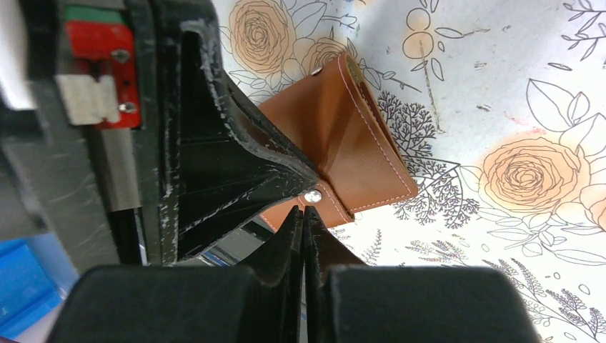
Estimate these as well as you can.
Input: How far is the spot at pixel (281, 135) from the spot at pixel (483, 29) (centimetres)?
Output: About 9.1 centimetres, straight-line.
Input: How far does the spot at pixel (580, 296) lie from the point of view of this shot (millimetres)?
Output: 156 millimetres or so.
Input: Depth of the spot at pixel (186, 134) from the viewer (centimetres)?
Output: The camera is 8.4 centimetres from the spot at pixel (186, 134).
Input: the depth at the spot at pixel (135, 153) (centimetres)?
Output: Roughly 6.5 centimetres from the viewpoint.
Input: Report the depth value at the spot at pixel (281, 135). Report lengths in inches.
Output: Roughly 5.4 inches.
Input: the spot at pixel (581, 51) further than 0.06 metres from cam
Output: yes
